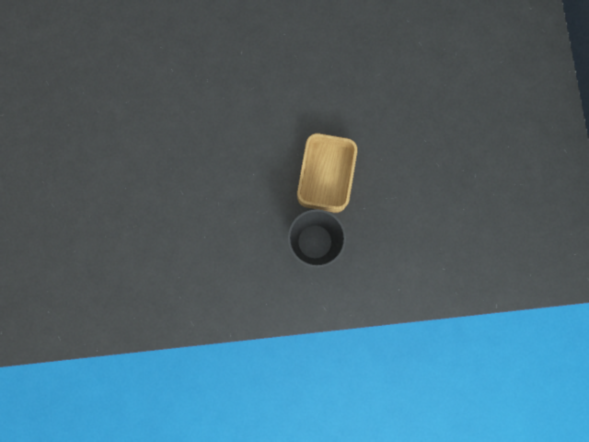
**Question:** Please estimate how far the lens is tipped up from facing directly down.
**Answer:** 6 deg

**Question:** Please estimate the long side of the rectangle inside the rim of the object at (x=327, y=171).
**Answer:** 10.8 cm

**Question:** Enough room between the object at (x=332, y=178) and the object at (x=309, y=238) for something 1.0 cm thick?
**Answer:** yes

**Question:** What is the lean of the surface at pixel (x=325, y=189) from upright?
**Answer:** 90 deg

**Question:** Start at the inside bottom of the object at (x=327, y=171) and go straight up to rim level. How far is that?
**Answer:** 3.4 cm

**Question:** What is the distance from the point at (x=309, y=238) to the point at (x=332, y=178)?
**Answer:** 10.8 cm

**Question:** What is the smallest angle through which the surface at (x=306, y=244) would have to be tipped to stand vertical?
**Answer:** 90 deg

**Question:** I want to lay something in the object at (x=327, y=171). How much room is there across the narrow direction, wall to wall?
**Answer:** 7.5 cm

